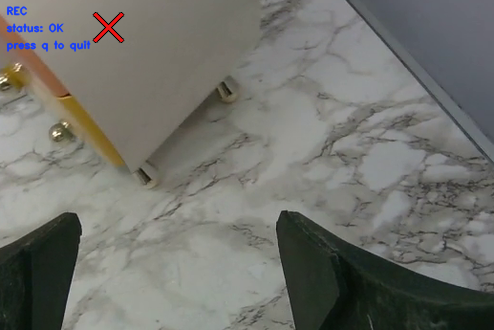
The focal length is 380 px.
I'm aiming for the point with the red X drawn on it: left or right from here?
Easy: left.
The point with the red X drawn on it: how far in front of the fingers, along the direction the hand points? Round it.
Still 0.12 m.
